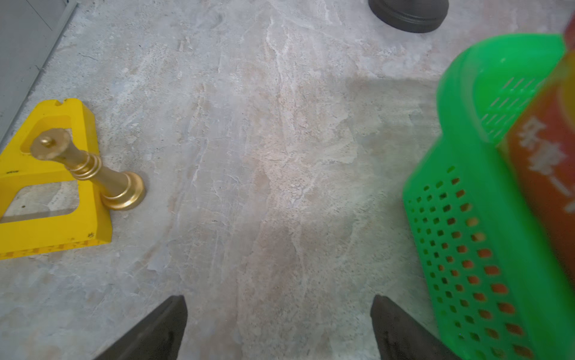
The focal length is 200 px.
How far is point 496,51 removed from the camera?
0.373 feet

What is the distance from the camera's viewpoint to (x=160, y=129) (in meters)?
0.190

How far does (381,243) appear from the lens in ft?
0.533

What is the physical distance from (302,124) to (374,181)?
0.086 m

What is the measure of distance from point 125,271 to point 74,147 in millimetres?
84

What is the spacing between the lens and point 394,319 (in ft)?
0.247

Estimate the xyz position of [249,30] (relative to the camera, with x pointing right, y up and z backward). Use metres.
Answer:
(-0.038, 0.185, -0.251)

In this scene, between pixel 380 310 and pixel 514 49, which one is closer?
pixel 380 310

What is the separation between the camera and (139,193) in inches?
6.19

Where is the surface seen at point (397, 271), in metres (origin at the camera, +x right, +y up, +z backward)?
(0.091, -0.060, -0.155)

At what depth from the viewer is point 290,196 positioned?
0.173m

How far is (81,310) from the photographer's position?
133 mm

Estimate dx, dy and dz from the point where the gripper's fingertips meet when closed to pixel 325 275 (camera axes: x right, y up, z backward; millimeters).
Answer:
(35, -11, -56)

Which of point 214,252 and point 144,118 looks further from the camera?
point 144,118

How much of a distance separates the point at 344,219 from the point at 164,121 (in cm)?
18.7

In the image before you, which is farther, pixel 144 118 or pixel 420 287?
pixel 144 118

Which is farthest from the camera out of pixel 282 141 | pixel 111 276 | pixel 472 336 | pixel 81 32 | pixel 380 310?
pixel 81 32

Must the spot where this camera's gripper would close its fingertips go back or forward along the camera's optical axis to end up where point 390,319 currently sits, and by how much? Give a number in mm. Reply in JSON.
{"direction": "back", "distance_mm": 18}

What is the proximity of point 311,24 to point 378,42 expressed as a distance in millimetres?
89

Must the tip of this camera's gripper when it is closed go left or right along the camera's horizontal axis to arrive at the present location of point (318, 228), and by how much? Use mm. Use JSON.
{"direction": "right", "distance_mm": 32}

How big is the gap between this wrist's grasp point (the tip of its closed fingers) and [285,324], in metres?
0.056

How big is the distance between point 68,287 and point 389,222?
24.4 cm

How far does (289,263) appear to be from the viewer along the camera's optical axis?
15.3cm

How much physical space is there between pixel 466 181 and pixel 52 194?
0.910 ft

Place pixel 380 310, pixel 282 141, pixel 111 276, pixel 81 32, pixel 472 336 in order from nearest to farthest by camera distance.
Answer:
pixel 380 310
pixel 472 336
pixel 111 276
pixel 282 141
pixel 81 32

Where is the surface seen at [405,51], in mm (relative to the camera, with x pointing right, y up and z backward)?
(162, 164, -256)

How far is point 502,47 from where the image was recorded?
0.374ft
